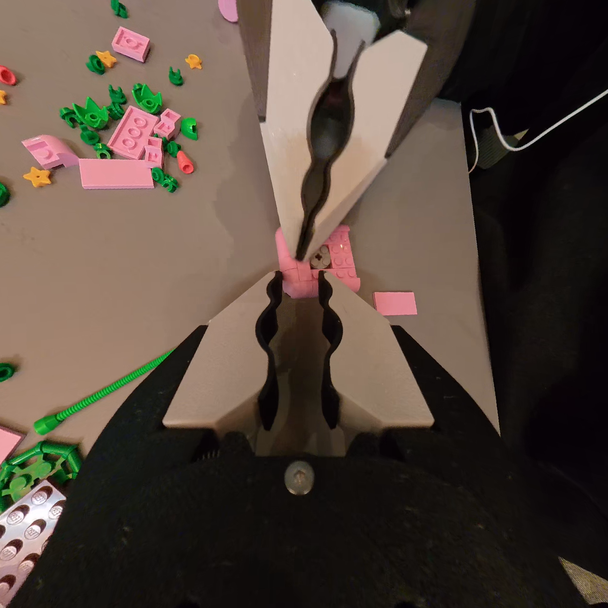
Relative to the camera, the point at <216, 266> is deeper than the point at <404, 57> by 42 millimetres.
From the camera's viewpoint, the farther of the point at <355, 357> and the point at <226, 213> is the point at <226, 213>.
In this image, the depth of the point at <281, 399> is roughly 139 millimetres.
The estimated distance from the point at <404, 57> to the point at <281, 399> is 164 millimetres.
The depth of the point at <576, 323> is 160 millimetres.
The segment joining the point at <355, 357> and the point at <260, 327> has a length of 36 millimetres.
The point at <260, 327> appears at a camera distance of 95 millimetres.
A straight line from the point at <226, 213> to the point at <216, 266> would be 34 millimetres long.
